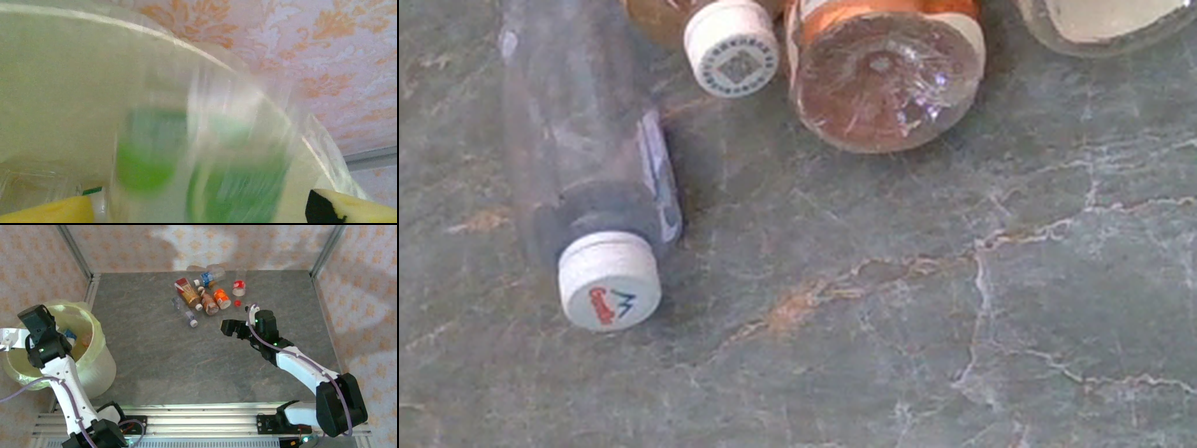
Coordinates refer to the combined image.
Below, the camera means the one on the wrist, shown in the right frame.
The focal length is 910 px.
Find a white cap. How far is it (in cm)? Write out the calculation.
Position in the image: (609, 281)
Edge pixels: (560, 281), (660, 281)
Span in pixels = 660 - 560 = 100 px
Real span: about 3.1 cm
Depth = focal length * real span / span in pixels = 910 * 3.1 / 100 = 28.2 cm
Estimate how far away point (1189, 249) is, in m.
0.232
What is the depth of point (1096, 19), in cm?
25.5
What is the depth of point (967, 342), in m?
0.252
